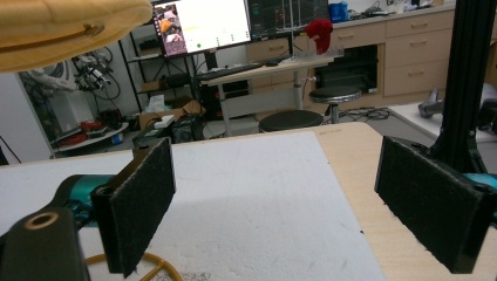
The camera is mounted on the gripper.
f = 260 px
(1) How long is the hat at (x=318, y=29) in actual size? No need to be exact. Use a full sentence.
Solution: The true length of the hat at (x=318, y=29), not its pixel size, is 0.2 m.
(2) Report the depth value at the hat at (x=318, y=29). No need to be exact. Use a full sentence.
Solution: The z-distance from the camera to the hat at (x=318, y=29) is 1.5 m.
